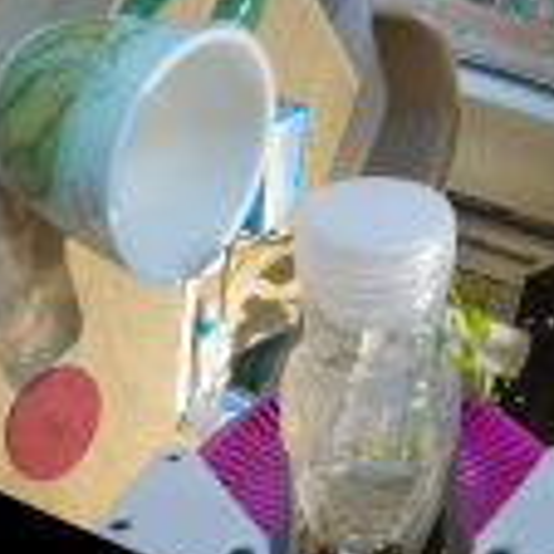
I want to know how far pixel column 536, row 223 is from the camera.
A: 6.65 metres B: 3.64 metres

B

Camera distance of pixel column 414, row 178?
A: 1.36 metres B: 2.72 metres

A

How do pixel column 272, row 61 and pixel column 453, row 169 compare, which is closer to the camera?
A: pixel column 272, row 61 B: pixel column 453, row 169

A

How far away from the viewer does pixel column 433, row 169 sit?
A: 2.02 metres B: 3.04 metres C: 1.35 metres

C

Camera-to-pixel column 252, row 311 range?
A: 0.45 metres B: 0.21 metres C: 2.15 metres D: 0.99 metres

A

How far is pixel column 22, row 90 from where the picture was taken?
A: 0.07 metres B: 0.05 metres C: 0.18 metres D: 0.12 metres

D

